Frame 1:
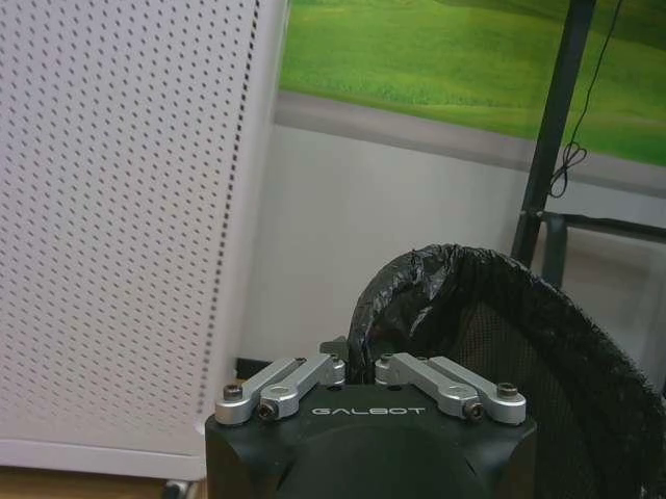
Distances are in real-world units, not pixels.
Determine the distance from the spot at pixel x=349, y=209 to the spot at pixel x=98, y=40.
About 67.9cm apart.

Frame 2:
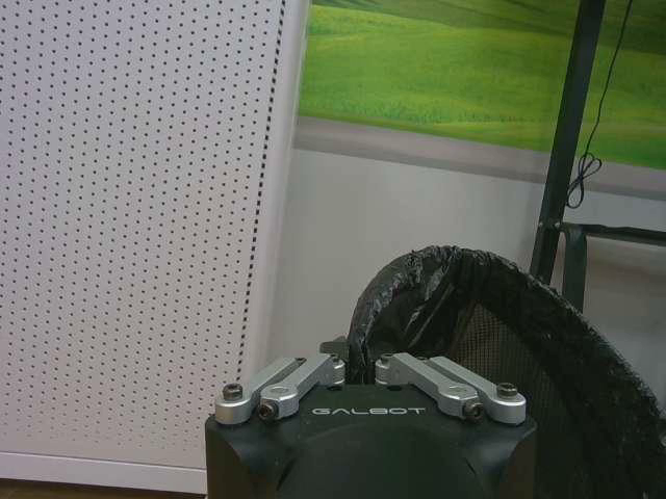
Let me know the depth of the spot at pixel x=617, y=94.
Roughly 112.7cm.

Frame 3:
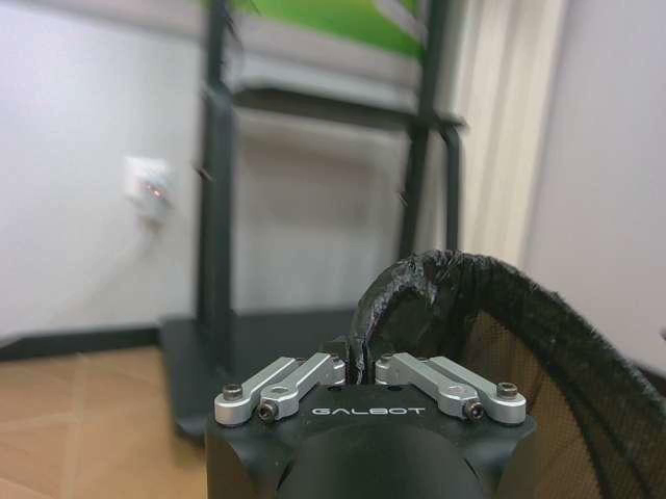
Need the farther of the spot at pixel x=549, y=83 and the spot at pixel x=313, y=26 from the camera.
The spot at pixel x=549, y=83 is the more distant one.

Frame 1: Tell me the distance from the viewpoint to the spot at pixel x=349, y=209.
Somewhere near 109.7cm.

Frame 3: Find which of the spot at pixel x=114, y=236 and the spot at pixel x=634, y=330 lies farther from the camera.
The spot at pixel x=634, y=330, by depth.

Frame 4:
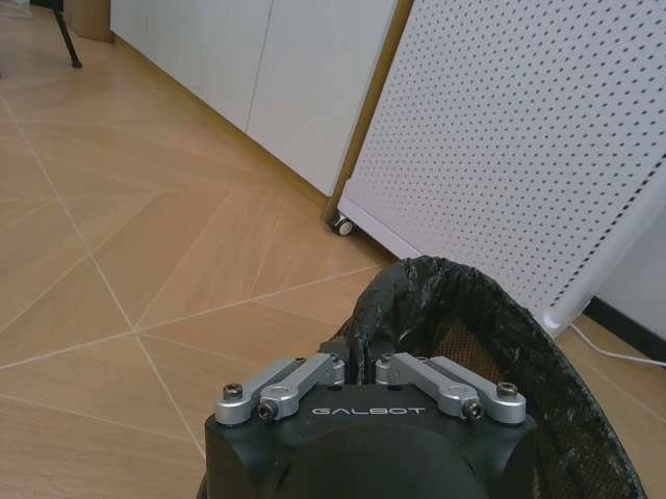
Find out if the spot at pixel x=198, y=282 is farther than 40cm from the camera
yep

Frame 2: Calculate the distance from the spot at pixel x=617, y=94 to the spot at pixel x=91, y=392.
I'd say 142.5cm.

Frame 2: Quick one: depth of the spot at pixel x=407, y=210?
Its depth is about 112.7cm.

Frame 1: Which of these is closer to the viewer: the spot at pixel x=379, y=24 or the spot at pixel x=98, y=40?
Closer: the spot at pixel x=98, y=40

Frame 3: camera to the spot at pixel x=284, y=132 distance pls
101.7cm from the camera.

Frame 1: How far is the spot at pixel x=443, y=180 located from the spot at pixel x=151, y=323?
About 81.8cm, straight-line.

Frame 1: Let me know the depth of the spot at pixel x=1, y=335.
58.3cm, roughly.

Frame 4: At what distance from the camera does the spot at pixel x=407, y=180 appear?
Estimated at 88.5cm.

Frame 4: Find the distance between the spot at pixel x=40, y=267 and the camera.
Maybe 65.3cm.

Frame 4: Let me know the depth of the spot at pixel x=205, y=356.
About 61.1cm from the camera.

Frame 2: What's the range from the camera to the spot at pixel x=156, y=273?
I'd say 62.2cm.

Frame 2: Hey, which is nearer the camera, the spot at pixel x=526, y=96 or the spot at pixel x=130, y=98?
That's the spot at pixel x=130, y=98.

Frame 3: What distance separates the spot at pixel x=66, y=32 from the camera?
Roughly 77.2cm.

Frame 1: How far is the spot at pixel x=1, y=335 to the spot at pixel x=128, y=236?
approx 23.2cm

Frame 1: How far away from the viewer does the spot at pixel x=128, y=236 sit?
Somewhere near 58.1cm.

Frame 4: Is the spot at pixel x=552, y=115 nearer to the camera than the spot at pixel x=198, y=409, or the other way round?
The spot at pixel x=198, y=409 is the nearer one.

